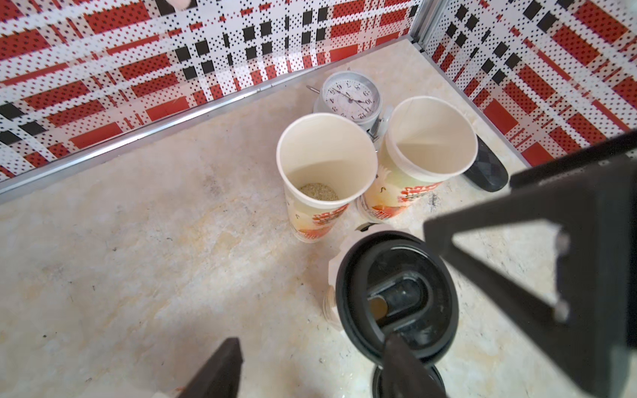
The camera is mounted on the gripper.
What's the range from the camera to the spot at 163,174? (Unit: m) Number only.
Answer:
0.376
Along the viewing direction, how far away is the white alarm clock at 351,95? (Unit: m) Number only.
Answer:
0.431
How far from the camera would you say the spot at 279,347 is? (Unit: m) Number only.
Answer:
0.309
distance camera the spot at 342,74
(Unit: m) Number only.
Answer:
0.433
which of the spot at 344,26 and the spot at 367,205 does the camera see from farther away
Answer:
spot at 344,26
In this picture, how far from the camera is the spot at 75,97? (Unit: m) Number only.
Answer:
0.346
